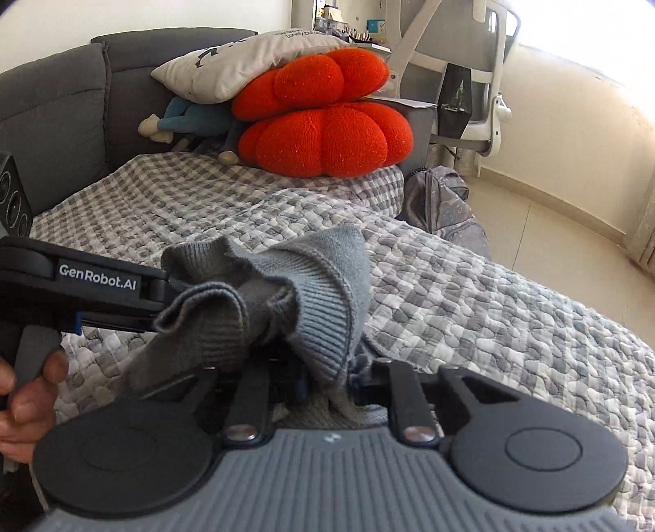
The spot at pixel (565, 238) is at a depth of 1.325 m.
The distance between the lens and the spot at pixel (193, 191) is 0.494 m.
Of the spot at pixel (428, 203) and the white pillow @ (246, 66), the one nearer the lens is the white pillow @ (246, 66).
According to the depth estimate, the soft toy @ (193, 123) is 0.612 m from the camera.
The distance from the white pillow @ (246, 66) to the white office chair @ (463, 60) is 0.711 m.
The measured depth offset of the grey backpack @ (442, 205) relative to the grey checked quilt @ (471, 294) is 0.426 m.
